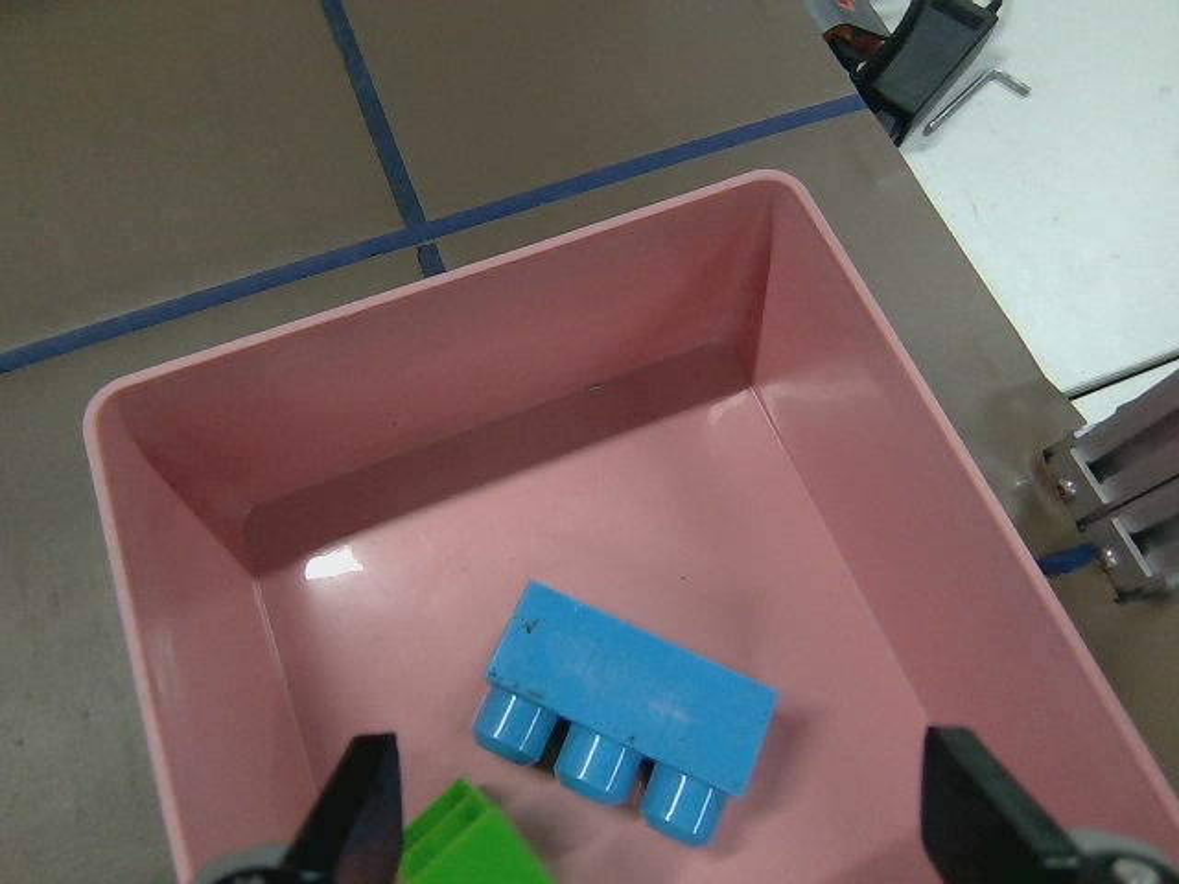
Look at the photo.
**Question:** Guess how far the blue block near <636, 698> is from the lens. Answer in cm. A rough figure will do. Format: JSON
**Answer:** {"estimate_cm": 29}

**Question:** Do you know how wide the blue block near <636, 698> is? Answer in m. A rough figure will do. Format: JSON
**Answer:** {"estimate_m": 0.06}

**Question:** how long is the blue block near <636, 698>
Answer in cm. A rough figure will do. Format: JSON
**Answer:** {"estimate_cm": 9}

